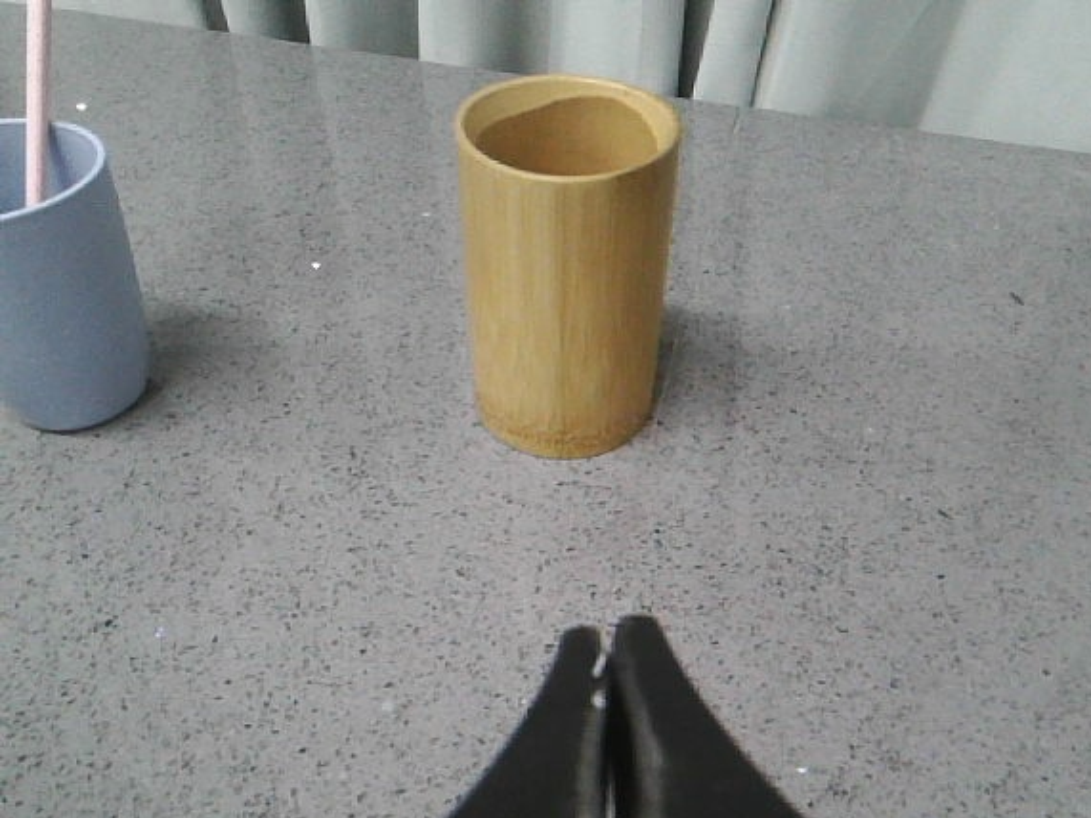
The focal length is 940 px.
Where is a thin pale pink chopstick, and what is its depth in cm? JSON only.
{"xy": [31, 157], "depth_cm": 35.4}
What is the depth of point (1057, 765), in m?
0.30
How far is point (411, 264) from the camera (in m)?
0.49
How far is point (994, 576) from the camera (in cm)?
35.9
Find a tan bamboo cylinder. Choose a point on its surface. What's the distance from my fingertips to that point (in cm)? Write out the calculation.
Where the fingertips would meet: pixel (629, 694), depth ~ 11.7 cm
Tan bamboo cylinder: pixel (566, 157), depth ~ 37.4 cm
Ahead = object depth - fingertip depth = 37.4 - 11.7 = 25.7 cm
Right of the fingertips ~ -1.8 cm
Down from the fingertips ~ -14.3 cm
Straight-line distance = sqrt(ahead**2 + right**2 + down**2) = sqrt(25.7**2 + (-1.8)**2 + (-14.3)**2) = 29.5 cm
